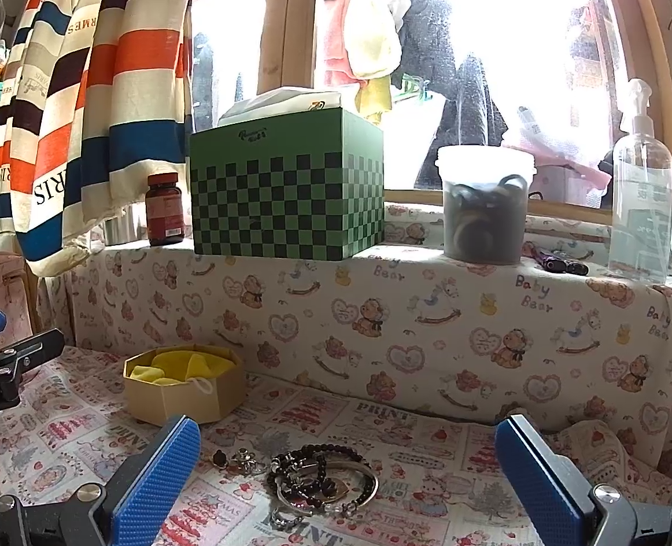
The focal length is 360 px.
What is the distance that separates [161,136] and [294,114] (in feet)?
0.834

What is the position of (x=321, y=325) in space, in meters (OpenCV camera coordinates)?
(-0.014, 0.053, 0.352)

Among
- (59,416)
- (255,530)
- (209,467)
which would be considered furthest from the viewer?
(59,416)

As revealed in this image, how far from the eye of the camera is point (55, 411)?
26.6 cm

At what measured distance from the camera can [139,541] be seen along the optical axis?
56mm

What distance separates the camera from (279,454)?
0.254m

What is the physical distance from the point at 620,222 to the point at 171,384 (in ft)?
1.470

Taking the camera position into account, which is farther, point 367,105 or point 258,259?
point 367,105

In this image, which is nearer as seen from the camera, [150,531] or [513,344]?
[150,531]

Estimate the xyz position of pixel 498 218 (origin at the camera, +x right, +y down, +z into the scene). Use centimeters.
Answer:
(14.1, -5.0, 28.8)

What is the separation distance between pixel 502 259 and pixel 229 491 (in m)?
0.295

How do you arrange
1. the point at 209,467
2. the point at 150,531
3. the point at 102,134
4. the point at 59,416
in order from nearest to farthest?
the point at 150,531
the point at 209,467
the point at 59,416
the point at 102,134

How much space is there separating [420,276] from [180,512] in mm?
265

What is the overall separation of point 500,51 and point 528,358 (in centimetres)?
79.5

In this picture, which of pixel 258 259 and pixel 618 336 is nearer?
pixel 618 336

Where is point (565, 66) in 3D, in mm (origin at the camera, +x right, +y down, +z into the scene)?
(680, -659, 780)

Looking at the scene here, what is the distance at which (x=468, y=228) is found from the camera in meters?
0.303

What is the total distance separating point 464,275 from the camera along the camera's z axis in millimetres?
287

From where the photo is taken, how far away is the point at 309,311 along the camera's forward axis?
35.4cm

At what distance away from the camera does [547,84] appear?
77.1 centimetres

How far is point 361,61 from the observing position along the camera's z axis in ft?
2.190

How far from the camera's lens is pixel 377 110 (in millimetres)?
738

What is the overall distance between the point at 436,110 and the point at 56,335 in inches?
32.59
